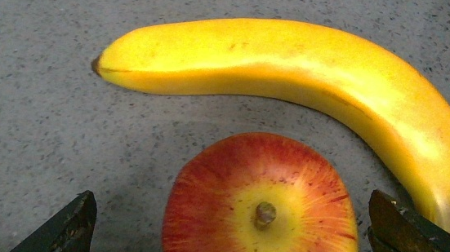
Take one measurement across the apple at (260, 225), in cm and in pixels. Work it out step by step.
Actual size ≈ 6.0 cm
Edge pixels: (162, 225), (356, 225)
Size in the image = 356 − 162 = 194 px
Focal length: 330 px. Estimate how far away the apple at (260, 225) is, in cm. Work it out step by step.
Distance = focal length × actual size / size in the image = 330 × 6.0 / 194 = 10.2 cm
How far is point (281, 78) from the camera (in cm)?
15.5
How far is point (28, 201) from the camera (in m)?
0.164
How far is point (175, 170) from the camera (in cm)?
16.8
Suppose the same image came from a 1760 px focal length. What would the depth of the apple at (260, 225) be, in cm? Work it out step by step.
Distance = focal length × actual size / size in the image = 1760 × 6.0 / 194 = 54.4 cm
